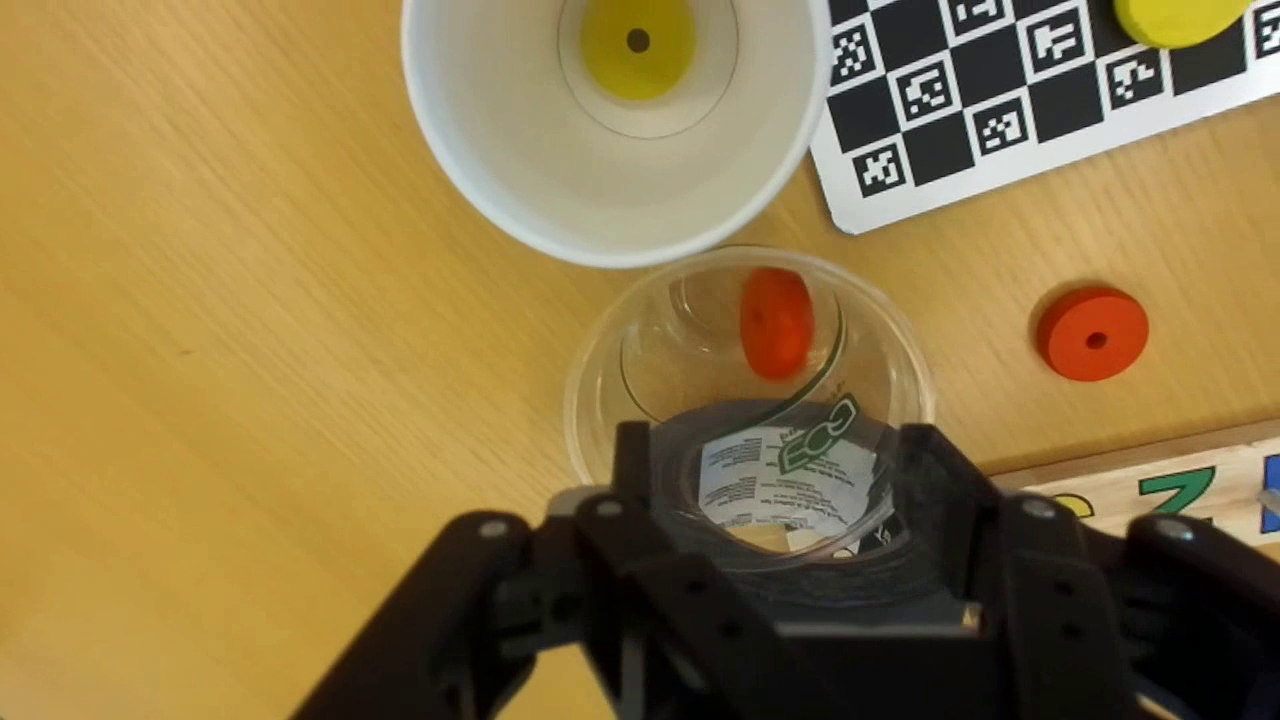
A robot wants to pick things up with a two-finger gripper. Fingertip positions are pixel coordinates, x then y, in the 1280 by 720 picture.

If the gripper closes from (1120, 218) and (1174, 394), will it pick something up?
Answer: No

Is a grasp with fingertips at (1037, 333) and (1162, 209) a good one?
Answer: No

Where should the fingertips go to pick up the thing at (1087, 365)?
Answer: [[1026, 383], [1155, 275]]

